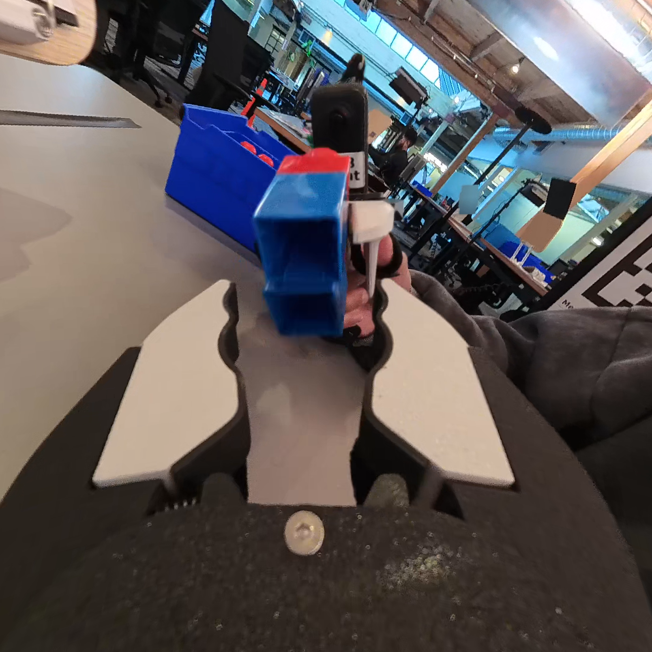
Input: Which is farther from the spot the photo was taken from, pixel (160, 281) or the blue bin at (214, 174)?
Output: the blue bin at (214, 174)
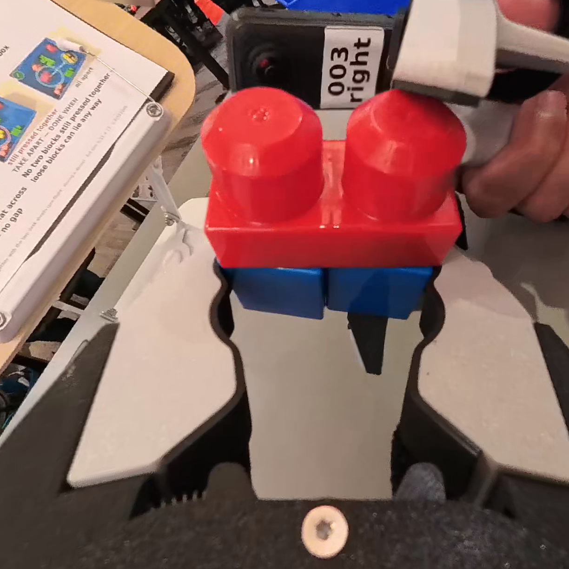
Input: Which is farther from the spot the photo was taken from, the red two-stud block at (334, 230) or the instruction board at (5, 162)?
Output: the instruction board
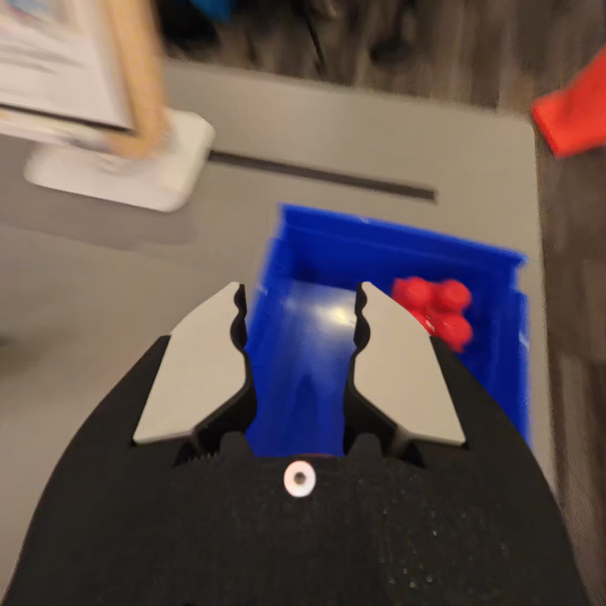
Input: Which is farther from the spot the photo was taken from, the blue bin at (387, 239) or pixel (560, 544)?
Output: the blue bin at (387, 239)
